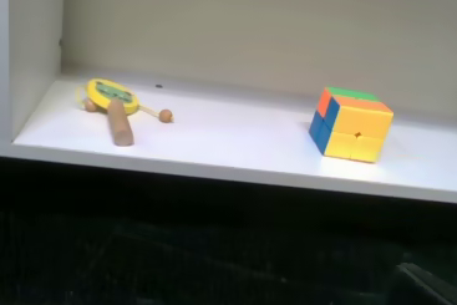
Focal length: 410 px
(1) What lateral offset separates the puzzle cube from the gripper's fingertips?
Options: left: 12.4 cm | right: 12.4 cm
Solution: right: 12.4 cm
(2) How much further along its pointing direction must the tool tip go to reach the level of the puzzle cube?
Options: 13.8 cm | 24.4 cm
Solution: 24.4 cm
